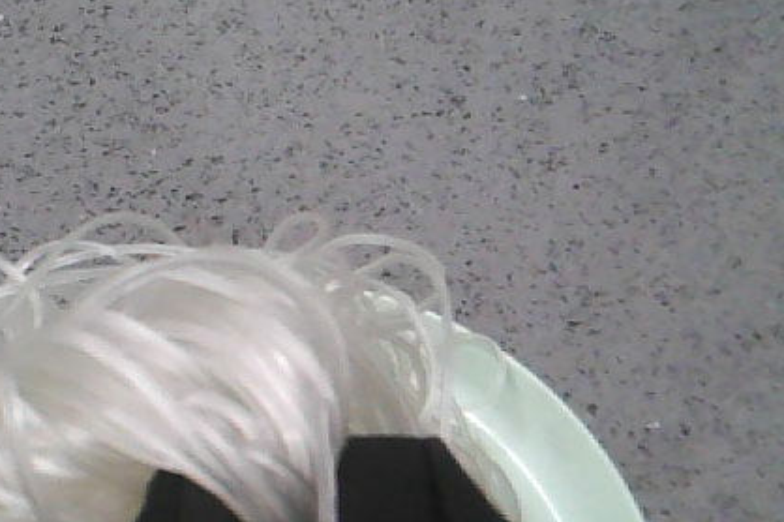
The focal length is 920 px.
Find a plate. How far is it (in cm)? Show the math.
Pixel: (582, 519)
Endpoints: (521, 517), (617, 469)
Apparent size = √((617 − 521)² + (517 − 469)²) = 107 px
Actual size ≈ 2.8 cm
Distance = focal length × actual size ÷ apparent size = 920 × 2.8 ÷ 107 = 24.1 cm
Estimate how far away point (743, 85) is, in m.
0.33
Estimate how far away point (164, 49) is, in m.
0.36
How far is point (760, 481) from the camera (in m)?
0.25
